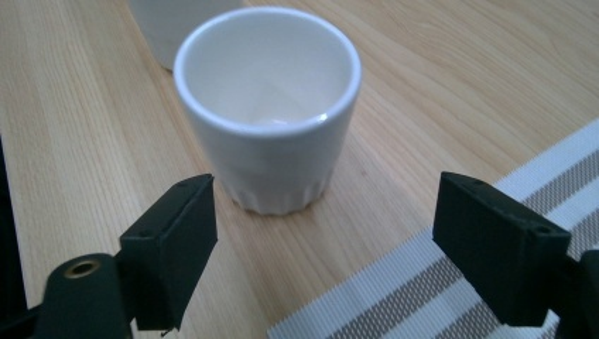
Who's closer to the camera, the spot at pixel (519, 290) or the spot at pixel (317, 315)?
the spot at pixel (519, 290)
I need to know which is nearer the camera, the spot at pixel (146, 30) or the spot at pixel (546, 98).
the spot at pixel (146, 30)
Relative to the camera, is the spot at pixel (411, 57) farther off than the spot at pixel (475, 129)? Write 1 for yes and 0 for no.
1
